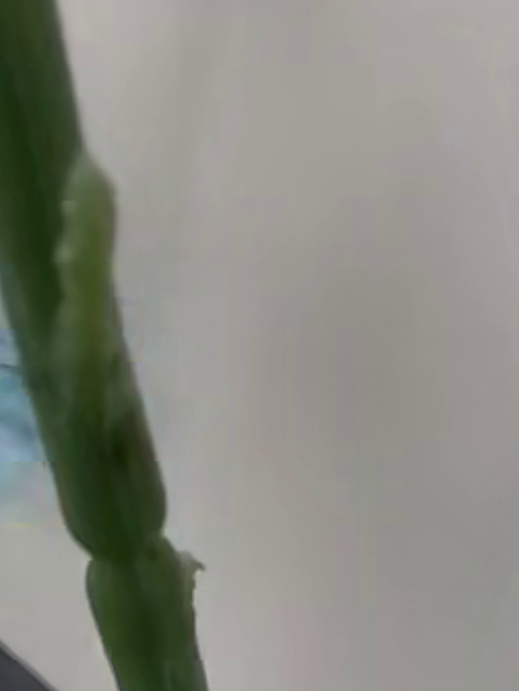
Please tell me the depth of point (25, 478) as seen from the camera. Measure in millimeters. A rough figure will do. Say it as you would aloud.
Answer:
Four hundred forty-six millimetres
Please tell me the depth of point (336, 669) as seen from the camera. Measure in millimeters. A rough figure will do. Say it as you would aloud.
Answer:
Three hundred thirty-nine millimetres
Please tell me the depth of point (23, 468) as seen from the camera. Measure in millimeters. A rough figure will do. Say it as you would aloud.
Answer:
Four hundred forty-five millimetres
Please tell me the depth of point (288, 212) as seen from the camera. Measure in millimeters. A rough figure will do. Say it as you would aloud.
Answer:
Three hundred eight millimetres
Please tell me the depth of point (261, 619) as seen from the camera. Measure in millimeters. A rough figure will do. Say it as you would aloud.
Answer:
Three hundred fifty-nine millimetres
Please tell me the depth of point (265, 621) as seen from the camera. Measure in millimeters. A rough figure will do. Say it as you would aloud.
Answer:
Three hundred fifty-seven millimetres
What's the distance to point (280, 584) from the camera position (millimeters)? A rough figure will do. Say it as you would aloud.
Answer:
Three hundred forty-eight millimetres
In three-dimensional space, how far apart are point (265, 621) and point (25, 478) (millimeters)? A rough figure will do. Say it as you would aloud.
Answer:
One hundred sixty-six millimetres
